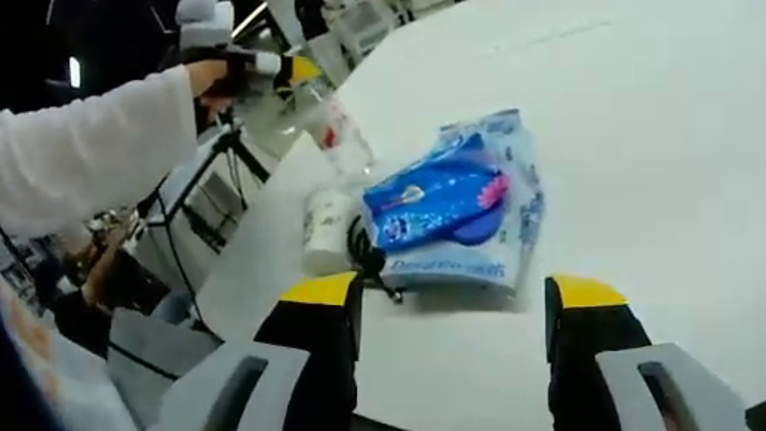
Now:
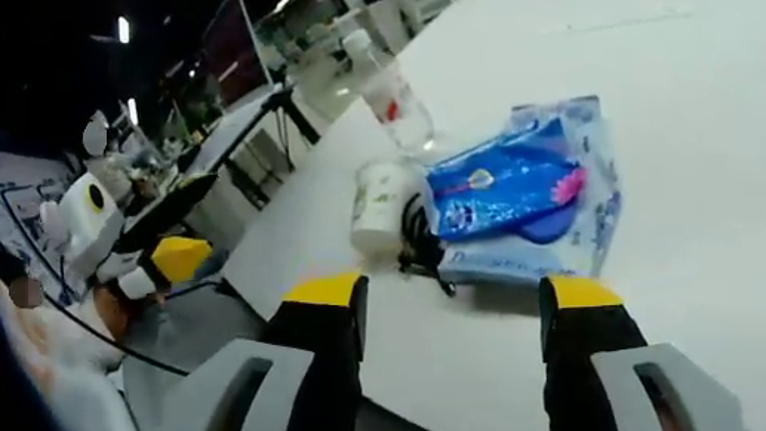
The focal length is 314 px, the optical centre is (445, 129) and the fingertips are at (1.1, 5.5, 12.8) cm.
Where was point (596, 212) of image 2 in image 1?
[520, 212]
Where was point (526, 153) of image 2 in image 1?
[452, 166]
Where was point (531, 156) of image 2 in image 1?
[456, 169]
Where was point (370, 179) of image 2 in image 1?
[317, 204]
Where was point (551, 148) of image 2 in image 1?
[474, 160]
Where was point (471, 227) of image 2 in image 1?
[407, 236]
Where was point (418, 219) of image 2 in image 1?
[362, 240]
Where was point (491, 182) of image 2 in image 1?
[422, 196]
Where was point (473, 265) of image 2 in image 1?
[410, 269]
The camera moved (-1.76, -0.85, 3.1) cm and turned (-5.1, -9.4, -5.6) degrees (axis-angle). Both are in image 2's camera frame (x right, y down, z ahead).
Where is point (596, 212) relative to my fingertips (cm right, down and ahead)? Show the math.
Match in image 1: (520, 212)
Lens distortion: too large to triangulate
Estimated depth ≈ 22.1 cm
Right of the camera ≈ 11.9 cm
Down from the camera ≈ 6.5 cm
Offset = (right, down, depth) − fingertips = (11.9, 6.5, 22.1) − (1.1, 5.5, 12.8) = (10.8, 1.0, 9.3) cm
Between the fingers? no
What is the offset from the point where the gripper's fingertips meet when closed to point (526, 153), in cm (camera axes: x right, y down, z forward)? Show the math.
Match in image 1: (452, 166)
Lens distortion: too large to triangulate
Estimated depth ≈ 26.6 cm
Right of the camera ≈ 7.1 cm
Down from the camera ≈ 2.1 cm
Offset = (right, down, depth) − fingertips = (7.1, 2.1, 26.6) − (1.1, 5.5, 12.8) = (6.0, -3.4, 13.8) cm
Between the fingers? no
